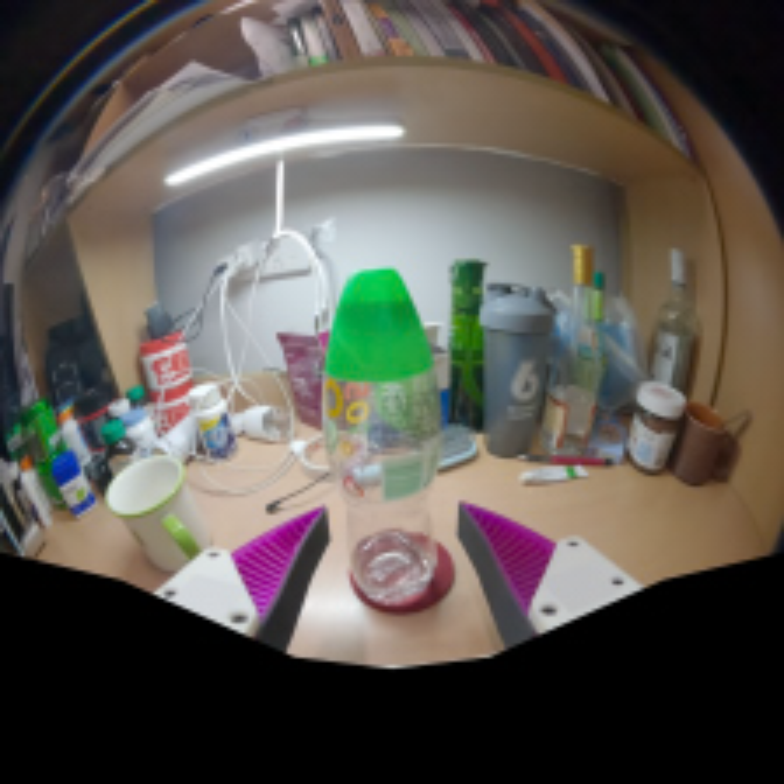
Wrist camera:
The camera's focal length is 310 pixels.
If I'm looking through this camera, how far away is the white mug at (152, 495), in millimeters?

239 mm.

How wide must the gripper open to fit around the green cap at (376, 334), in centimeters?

3.9 cm.

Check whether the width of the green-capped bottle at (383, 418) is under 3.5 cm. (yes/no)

No.

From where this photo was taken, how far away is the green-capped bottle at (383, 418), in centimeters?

13.8 cm.

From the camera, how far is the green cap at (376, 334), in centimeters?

13.5 cm.

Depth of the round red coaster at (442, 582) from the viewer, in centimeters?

21.5 cm.

